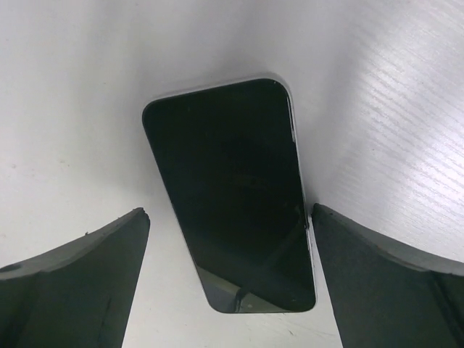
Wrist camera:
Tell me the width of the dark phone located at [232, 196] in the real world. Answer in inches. About 2.8 inches.
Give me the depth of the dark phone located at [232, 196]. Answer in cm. Roughly 14.8 centimetres.
